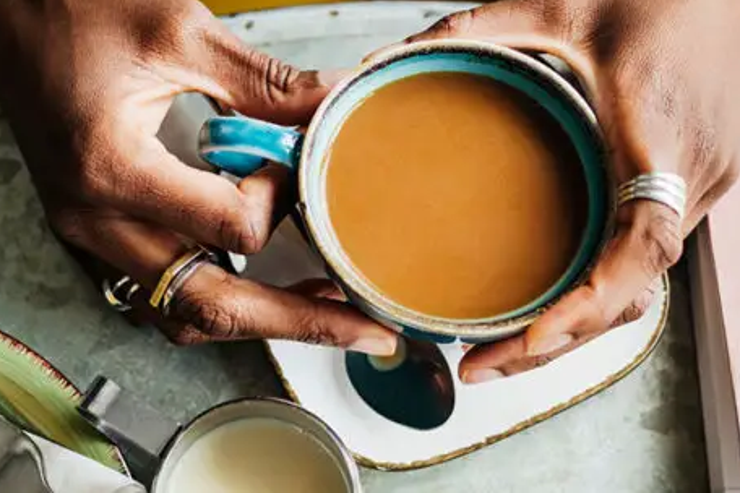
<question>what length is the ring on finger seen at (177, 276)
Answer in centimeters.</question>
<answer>2.3 cm</answer>
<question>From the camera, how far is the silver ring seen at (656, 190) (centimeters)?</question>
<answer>43.3 cm</answer>
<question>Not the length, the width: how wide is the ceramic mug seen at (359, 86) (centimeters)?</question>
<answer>7.9 cm</answer>
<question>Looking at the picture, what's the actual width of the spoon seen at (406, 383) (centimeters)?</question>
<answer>3.6 cm</answer>
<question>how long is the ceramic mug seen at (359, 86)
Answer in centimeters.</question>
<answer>11.2 cm</answer>
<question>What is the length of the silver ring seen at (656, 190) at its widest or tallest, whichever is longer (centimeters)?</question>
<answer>1.9 cm</answer>
